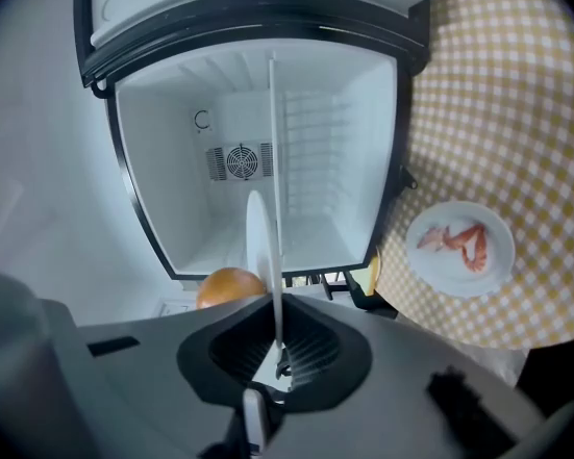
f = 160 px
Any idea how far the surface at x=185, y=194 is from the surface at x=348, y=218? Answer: Straight line: 38.4 cm.
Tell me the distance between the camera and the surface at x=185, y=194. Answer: I'd estimate 31.9 cm.
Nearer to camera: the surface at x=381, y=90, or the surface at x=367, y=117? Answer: Should be the surface at x=381, y=90.
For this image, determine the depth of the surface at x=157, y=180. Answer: Close to 22.9 cm.
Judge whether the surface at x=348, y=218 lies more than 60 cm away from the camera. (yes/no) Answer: No
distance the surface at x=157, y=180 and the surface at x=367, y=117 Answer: Estimated: 39.5 cm.
